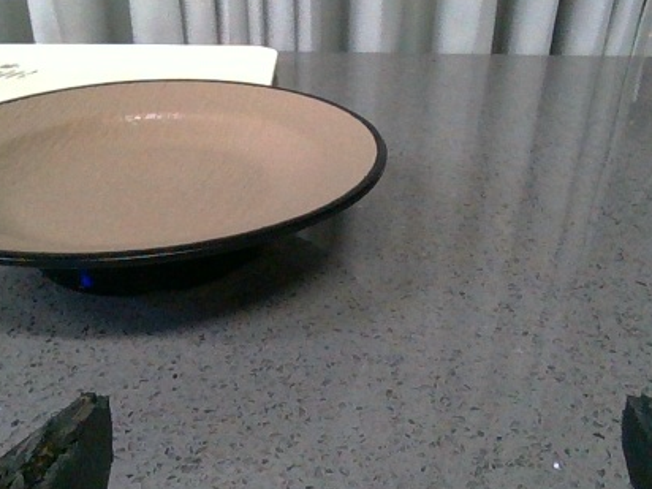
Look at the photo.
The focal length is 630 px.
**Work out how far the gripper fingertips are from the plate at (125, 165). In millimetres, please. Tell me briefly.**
The distance from the fingertips to the plate at (125, 165) is 275 millimetres.

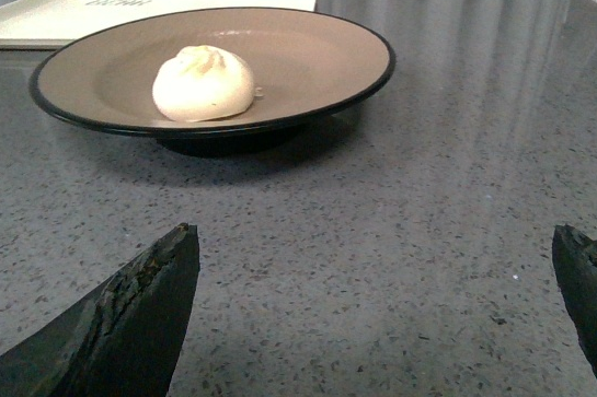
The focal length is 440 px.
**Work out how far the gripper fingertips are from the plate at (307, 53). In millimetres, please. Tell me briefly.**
The distance from the fingertips to the plate at (307, 53) is 253 millimetres.

